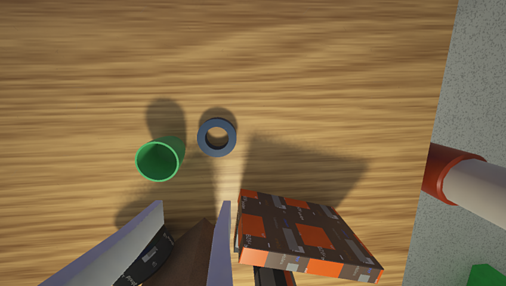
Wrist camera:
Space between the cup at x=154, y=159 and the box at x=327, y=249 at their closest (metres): 0.093
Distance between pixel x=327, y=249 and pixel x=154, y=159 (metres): 0.241
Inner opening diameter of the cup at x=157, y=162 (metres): 0.045
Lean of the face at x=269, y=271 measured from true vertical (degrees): 0
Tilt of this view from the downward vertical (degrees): 15
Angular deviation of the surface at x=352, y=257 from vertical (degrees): 0
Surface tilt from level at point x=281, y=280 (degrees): 90
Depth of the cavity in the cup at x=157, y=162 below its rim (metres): 0.051
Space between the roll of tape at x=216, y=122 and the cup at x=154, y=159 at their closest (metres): 0.020
